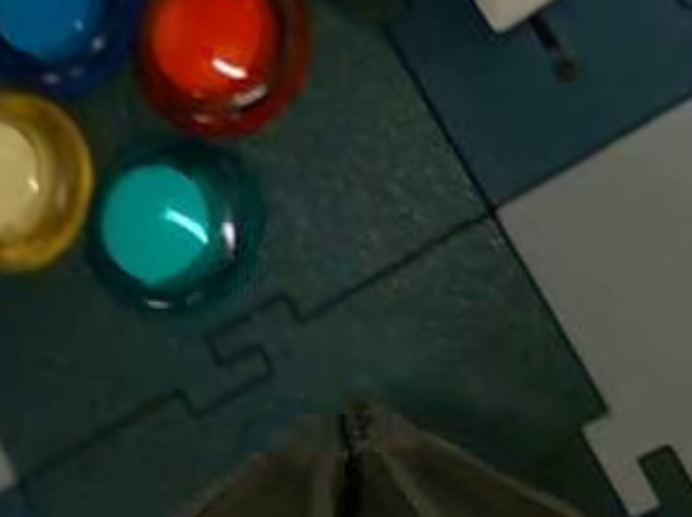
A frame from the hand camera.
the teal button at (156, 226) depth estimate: 177 mm.
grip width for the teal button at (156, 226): 20 mm.
